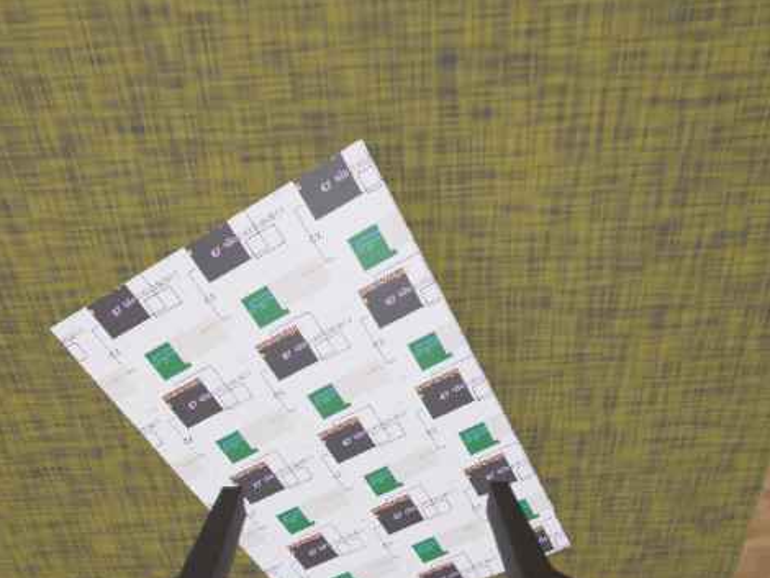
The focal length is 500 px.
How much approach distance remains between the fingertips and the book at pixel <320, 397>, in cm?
10.6 centimeters more.

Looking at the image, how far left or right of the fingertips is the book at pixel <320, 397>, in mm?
23 millimeters left, more or less.

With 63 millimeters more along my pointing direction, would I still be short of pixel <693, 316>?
Yes

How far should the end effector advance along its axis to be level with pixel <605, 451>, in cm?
13.3 centimeters in the pointing direction.

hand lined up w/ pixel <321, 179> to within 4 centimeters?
No

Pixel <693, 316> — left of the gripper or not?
No

